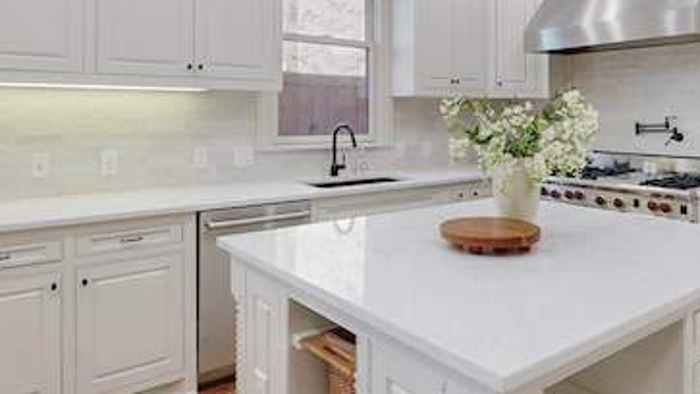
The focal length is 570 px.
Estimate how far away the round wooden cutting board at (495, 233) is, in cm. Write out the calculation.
Edges: (440, 235), (540, 233)
Actual size ~ 29.6 cm
Size in pixels = sqrt((540 - 440)**2 + (235 - 233)**2) = 100 px
Depth = focal length * actual size / size in pixels = 570 * 29.6 / 100 = 168.7 cm
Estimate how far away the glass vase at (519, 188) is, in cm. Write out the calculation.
Edges: (516, 162), (517, 219)
Actual size ~ 19.1 cm
Size in pixels = sqrt((517 - 516)**2 + (219 - 162)**2) = 57 px
Depth = focal length * actual size / size in pixels = 570 * 19.1 / 57 = 191.0 cm
